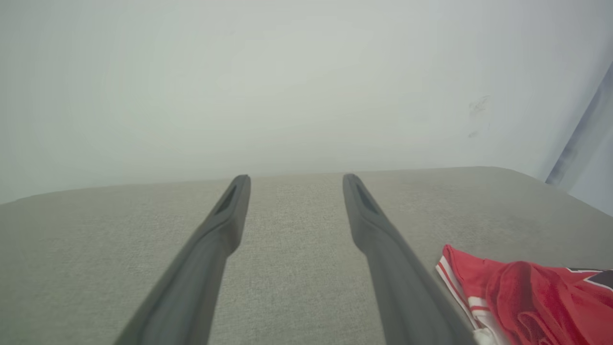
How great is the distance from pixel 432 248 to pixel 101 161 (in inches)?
28.24

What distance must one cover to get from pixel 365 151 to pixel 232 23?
18.24 inches

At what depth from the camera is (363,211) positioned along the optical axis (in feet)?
0.271

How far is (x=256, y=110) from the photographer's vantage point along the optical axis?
0.573 m

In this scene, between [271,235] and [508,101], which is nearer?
[271,235]

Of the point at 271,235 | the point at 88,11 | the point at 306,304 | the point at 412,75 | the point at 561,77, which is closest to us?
the point at 306,304

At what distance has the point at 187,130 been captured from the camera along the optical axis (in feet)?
1.847

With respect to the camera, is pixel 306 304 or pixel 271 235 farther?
pixel 271 235

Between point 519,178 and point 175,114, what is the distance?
787mm

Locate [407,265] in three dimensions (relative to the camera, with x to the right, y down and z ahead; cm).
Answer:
(2.8, 2.8, 6.3)

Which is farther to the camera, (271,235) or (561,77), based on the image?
(561,77)

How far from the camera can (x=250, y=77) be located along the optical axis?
53.8 cm

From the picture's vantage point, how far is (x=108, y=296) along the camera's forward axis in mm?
214

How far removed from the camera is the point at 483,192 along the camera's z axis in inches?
16.89

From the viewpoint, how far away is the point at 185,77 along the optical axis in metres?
0.512

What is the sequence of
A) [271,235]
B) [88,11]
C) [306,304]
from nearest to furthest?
[306,304] → [271,235] → [88,11]

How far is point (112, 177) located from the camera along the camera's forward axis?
583 mm

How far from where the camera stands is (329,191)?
404mm

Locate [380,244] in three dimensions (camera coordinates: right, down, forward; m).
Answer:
(0.023, 0.025, 0.072)

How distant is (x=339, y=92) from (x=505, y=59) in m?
0.510

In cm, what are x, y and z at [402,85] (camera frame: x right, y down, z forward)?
(26.2, -21.0, 62.5)

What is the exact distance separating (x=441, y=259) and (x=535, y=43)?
2.579ft

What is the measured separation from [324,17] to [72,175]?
28.18 inches
